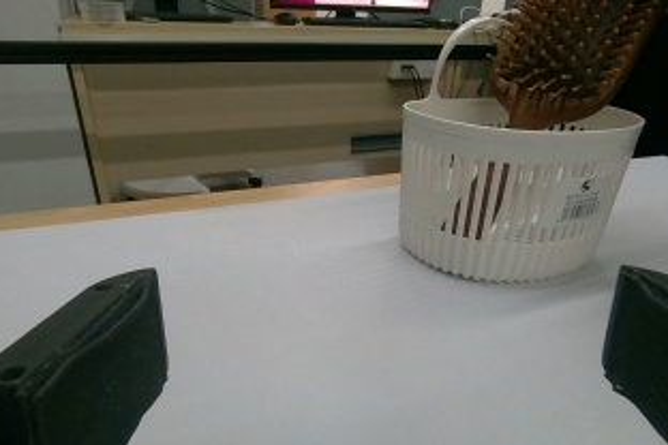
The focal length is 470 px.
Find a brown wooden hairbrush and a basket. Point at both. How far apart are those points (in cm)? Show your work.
Brown wooden hairbrush: at (572, 41), depth ≈ 28.2 cm
Basket: at (508, 191), depth ≈ 27.2 cm
Gap in the image plane ≈ 10.3 cm
Depth gap = 28.2 - 27.2 = 1.0 cm
Straight-line distance = √(gap in the image plane² + depth gap²) = √(10.3² + 1.0²) = 10.3 cm
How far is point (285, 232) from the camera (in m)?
0.371
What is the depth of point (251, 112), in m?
1.397
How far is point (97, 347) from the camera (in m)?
0.066
